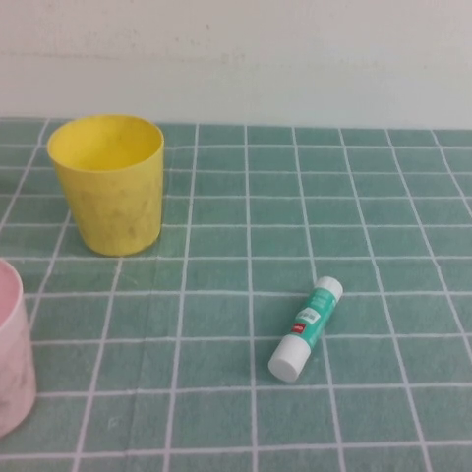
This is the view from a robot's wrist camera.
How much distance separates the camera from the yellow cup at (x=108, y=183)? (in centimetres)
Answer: 41.5 centimetres
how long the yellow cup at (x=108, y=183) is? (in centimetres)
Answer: 10.8 centimetres
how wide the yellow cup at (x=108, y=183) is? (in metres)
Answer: 0.071 metres
